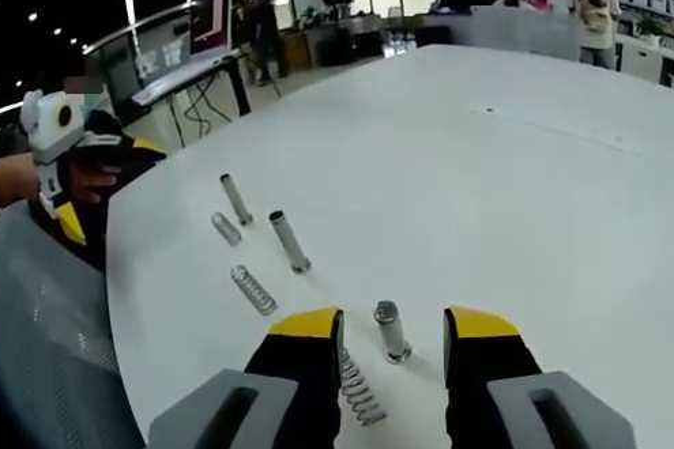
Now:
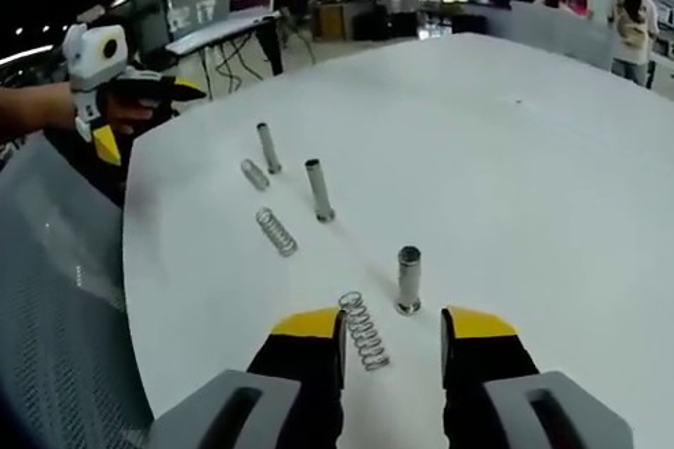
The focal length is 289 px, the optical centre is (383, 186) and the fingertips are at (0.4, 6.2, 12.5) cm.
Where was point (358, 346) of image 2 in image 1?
[351, 402]
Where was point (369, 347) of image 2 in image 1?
[362, 403]
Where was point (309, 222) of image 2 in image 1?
[285, 275]
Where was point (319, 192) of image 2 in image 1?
[289, 245]
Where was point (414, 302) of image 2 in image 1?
[404, 350]
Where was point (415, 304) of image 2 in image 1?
[405, 351]
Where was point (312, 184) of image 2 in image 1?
[280, 238]
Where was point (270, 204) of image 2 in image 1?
[244, 260]
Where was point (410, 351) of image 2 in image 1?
[406, 401]
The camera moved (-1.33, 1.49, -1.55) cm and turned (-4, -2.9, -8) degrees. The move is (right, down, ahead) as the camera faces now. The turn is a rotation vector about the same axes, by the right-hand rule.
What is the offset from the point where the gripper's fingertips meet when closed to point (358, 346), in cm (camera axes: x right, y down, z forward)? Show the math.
Same point in image 1: (351, 402)
Lens distortion: too large to triangulate
Depth ≈ 15.6 cm
Right of the camera ≈ -1.5 cm
Down from the camera ≈ 9.7 cm
Offset = (right, down, depth) - fingertips = (-1.5, 9.7, 15.6) - (0.4, 6.2, 12.5) = (-1.9, 3.5, 3.1) cm
Between the fingers? no
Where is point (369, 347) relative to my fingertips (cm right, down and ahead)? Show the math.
Same point in image 1: (362, 403)
Lens distortion: too large to triangulate
Depth ≈ 15.5 cm
Right of the camera ≈ -0.9 cm
Down from the camera ≈ 9.7 cm
Offset = (right, down, depth) - fingertips = (-0.9, 9.7, 15.5) - (0.4, 6.2, 12.5) = (-1.3, 3.5, 3.0) cm
Between the fingers? no
